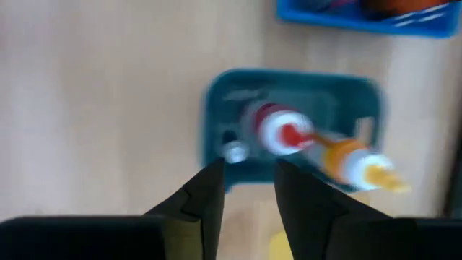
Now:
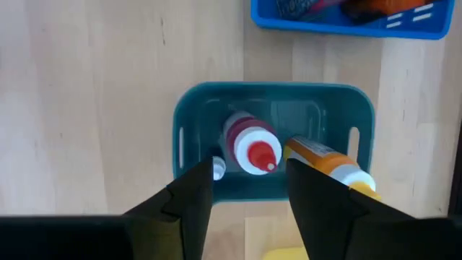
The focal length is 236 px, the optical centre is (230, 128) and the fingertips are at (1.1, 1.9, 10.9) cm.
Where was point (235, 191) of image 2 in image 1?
[252, 174]
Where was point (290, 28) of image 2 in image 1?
[312, 22]
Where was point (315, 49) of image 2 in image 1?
[328, 44]
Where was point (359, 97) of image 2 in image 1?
[372, 89]
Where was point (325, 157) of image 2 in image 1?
[342, 142]
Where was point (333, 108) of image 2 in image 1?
[344, 99]
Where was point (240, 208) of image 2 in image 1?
[253, 192]
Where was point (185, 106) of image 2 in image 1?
[214, 91]
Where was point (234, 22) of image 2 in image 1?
[256, 14]
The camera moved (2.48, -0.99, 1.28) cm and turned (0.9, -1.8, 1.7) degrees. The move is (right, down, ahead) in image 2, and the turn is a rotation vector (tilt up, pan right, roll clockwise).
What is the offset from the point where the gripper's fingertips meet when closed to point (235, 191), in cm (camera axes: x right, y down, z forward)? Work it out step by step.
Same point in image 1: (252, 174)
Lens distortion: small
Without the rotation = (252, 174) rotated by (-0.9, 1.8, -1.7) degrees = (261, 177)
Shift in x = 261 - 235 = 26 px
Pixels from centre = 261 - 230 = 31 px
Depth = (focal length * move right - pixels from centre * move ahead) / shift = (236 * 2.48 - 31 * 1.28) / 26 = (585.28 - 39.68) / 26 = 545.6 / 26 = 21.0 cm
Right of the camera = (x - centre x) * depth / focal length = (235 - 230) * 21.0 / 236 = 0.4 cm
Down from the camera = (y - centre y) * depth / focal length = (191 - 128) * 21.0 / 236 = 5.6 cm
From the fingertips = (right, down, depth) - fingertips = (0.4, 5.6, 21.0) - (1.1, 1.9, 10.9) = (-0.7, 3.7, 10.1) cm
Between the fingers? no
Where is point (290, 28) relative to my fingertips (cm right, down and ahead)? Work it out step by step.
Same point in image 1: (312, 22)
Lens distortion: small
Without the rotation = (312, 22) rotated by (-0.9, 1.8, -1.7) degrees = (317, 23)
Shift in x = 317 - 290 = 27 px
Pixels from centre = 317 - 230 = 87 px
Depth = (focal length * move right - pixels from centre * move ahead) / shift = (236 * 2.48 - 87 * 1.28) / 27 = (585.28 - 111.36) / 27 = 473.92 / 27 = 17.6 cm
Right of the camera = (x - centre x) * depth / focal length = (290 - 230) * 17.6 / 236 = 4.5 cm
Down from the camera = (y - centre y) * depth / focal length = (28 - 128) * 17.6 / 236 = -7.5 cm
From the fingertips = (right, down, depth) - fingertips = (4.5, -7.5, 17.6) - (1.1, 1.9, 10.9) = (3.4, -9.4, 6.7) cm
Between the fingers? no
